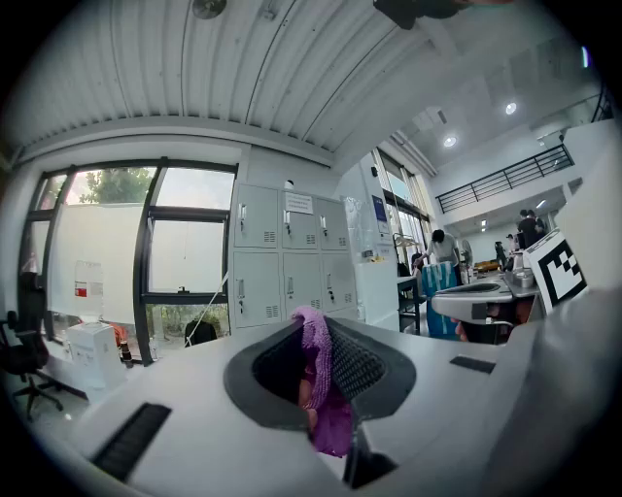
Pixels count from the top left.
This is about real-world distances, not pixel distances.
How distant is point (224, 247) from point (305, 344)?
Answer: About 5.0 ft.
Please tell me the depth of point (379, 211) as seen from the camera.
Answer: About 7.9 ft.
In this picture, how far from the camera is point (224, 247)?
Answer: About 4.4 ft.
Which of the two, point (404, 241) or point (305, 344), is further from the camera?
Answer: Point (404, 241).
